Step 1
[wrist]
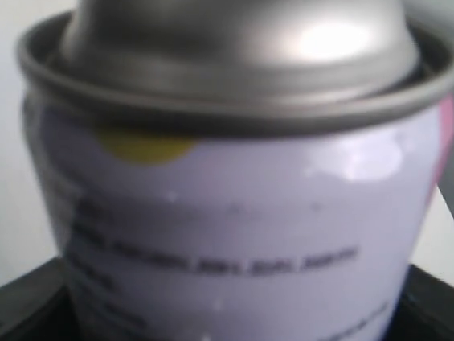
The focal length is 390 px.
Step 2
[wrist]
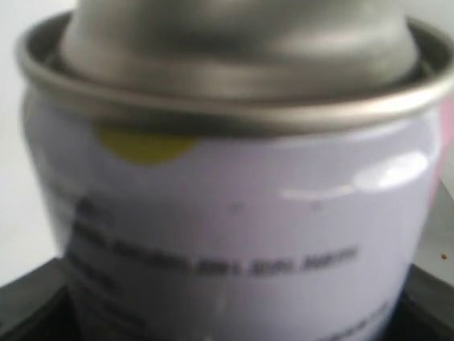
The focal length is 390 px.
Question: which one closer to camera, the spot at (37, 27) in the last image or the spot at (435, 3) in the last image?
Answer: the spot at (37, 27) in the last image

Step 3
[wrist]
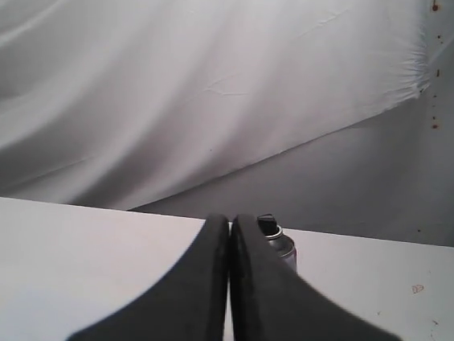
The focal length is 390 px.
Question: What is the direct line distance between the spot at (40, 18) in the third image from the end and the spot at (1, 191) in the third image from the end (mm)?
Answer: 150 millimetres

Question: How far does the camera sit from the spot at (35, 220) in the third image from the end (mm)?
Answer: 267 millimetres

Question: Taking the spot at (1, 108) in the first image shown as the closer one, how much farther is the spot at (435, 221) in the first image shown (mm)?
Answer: 213 millimetres

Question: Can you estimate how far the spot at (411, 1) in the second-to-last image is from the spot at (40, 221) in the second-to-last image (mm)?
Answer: 637 millimetres

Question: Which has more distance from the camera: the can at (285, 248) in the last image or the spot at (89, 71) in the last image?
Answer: the spot at (89, 71) in the last image

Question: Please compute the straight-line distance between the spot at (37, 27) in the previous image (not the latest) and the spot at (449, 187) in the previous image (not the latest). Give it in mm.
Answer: 685 millimetres

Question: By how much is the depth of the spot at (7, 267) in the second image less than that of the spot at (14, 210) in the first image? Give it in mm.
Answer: 47 millimetres

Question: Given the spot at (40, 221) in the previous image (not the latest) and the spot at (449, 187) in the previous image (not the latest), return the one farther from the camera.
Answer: the spot at (449, 187) in the previous image (not the latest)

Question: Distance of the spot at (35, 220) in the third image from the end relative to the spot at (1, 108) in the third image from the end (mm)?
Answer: 85 millimetres

